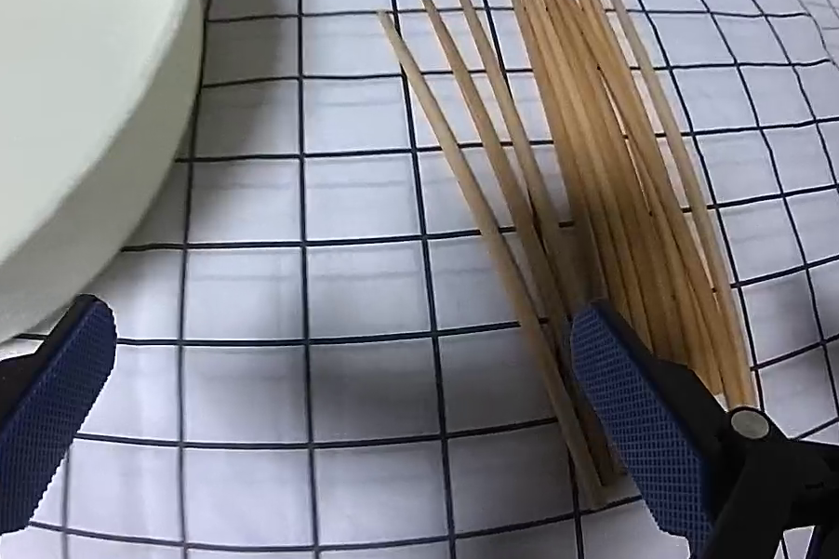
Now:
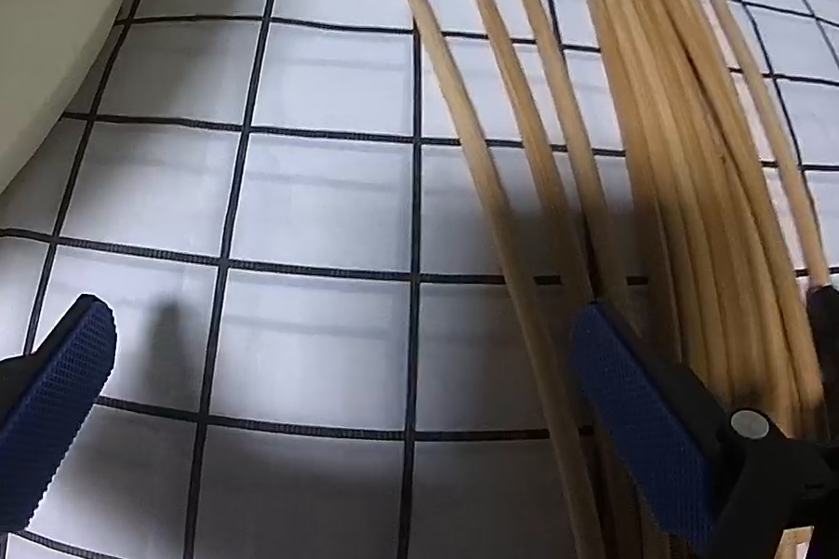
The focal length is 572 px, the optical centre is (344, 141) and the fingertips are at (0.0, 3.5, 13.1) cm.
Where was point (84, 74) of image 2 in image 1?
[183, 132]
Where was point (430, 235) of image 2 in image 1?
[430, 210]
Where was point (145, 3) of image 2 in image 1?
[208, 72]
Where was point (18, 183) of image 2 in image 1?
[151, 211]
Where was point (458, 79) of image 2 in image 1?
[435, 105]
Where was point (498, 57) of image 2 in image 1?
[461, 85]
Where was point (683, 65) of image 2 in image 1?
[593, 72]
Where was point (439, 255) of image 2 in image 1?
[439, 221]
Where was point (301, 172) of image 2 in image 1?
[341, 180]
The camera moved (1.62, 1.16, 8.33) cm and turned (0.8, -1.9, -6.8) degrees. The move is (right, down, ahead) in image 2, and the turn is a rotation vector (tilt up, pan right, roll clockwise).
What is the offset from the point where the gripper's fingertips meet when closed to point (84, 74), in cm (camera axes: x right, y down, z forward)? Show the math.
Match in image 1: (183, 132)
Lens distortion: too large to triangulate
Depth by eye: about 15.3 cm
Right of the camera: about -7.6 cm
Down from the camera: about -1.9 cm
Offset = (right, down, depth) - fingertips = (-7.6, -1.9, 15.3) - (0.0, 3.5, 13.1) = (-7.6, -5.4, 2.2) cm
Between the fingers? no
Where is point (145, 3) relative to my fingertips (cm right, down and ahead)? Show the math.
Match in image 1: (208, 72)
Lens distortion: too large to triangulate
Depth by eye: about 18.2 cm
Right of the camera: about -6.8 cm
Down from the camera: about -4.7 cm
Offset = (right, down, depth) - fingertips = (-6.8, -4.7, 18.2) - (0.0, 3.5, 13.1) = (-6.8, -8.2, 5.1) cm
Between the fingers? no
